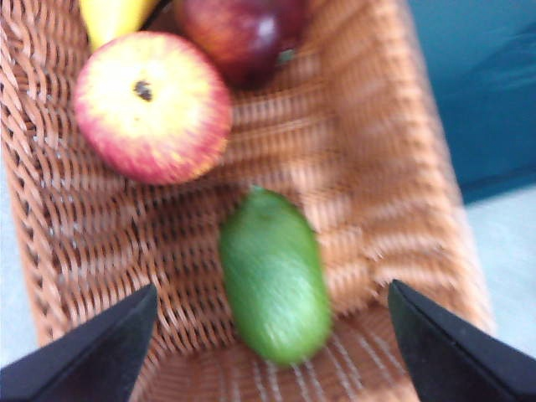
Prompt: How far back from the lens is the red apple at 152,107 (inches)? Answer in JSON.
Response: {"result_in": 6.3}

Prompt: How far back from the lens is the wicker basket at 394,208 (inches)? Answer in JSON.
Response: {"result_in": 8.0}

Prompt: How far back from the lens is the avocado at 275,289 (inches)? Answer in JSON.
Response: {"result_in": 6.7}

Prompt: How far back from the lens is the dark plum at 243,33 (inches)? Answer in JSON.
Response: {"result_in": 7.1}

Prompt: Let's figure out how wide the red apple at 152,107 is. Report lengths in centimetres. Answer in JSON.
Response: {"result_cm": 6.3}

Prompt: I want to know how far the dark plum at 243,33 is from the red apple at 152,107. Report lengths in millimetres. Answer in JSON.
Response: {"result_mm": 58}

